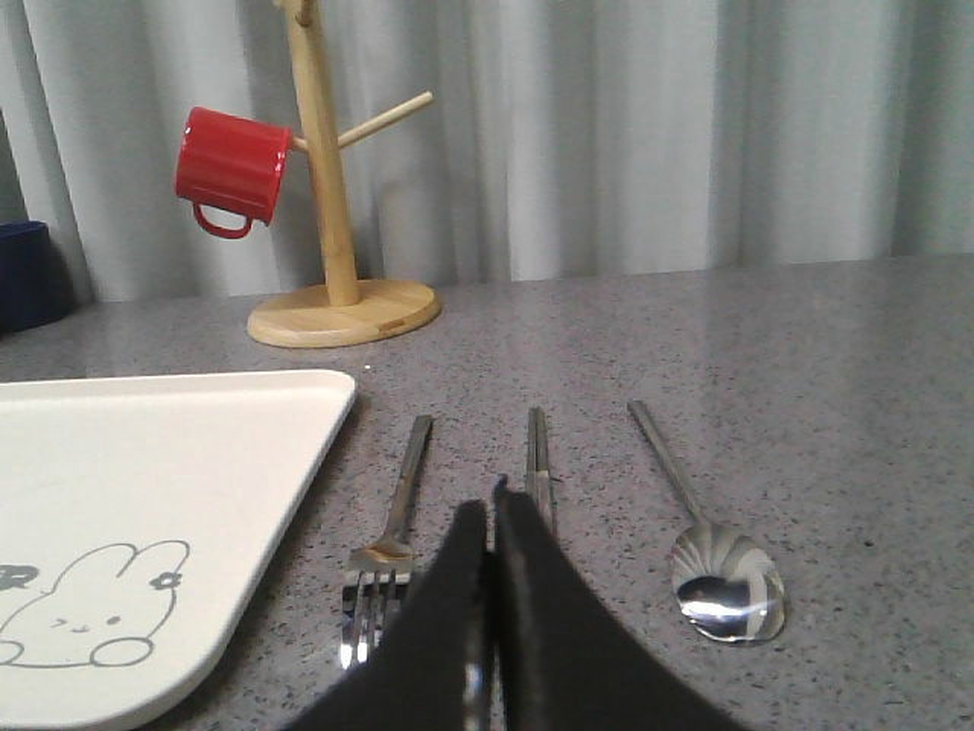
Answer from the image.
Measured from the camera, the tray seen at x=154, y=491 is 35.4 cm away.
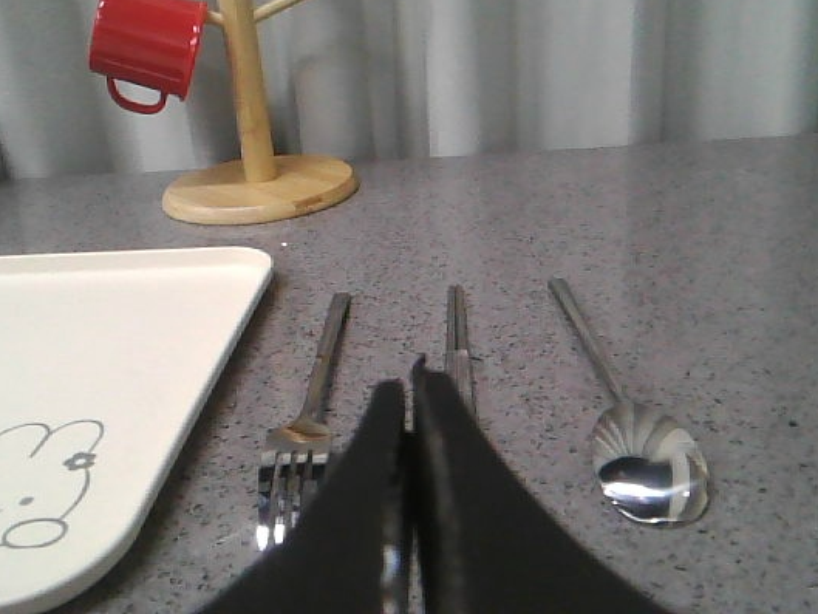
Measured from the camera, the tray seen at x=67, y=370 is 35.5 cm away.
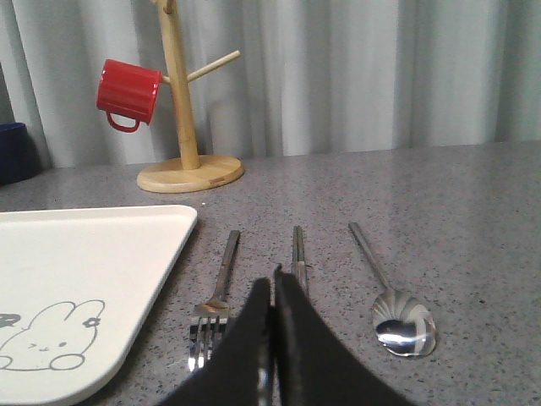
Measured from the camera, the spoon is 25.4 cm away.
